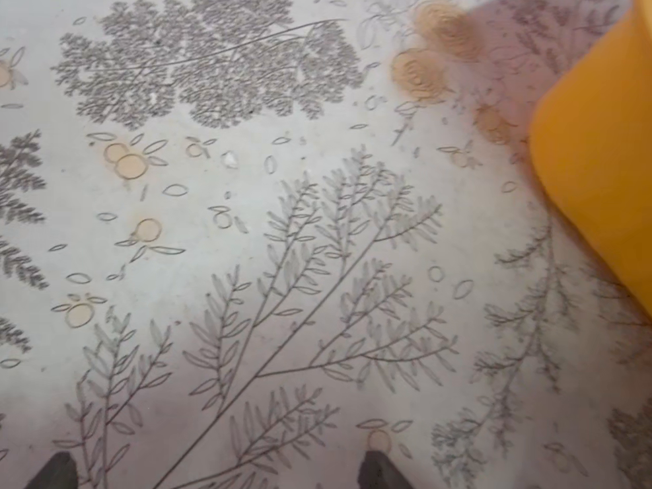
From where the picture was taken, the spot at 55,156 is about 14 centimeters away.
Of the two, the spot at 210,155 and the spot at 14,473, the one nearest the camera is the spot at 14,473.
Of the spot at 119,54 and the spot at 201,343, the one nearer the lens is the spot at 201,343.
From the spot at 210,155 to the spot at 55,156 it is 6 centimeters.
The spot at 119,54 lies at a distance from the spot at 14,473 of about 14 centimeters.
Of the spot at 71,476 and the spot at 242,439, the one farther from the camera is the spot at 242,439.
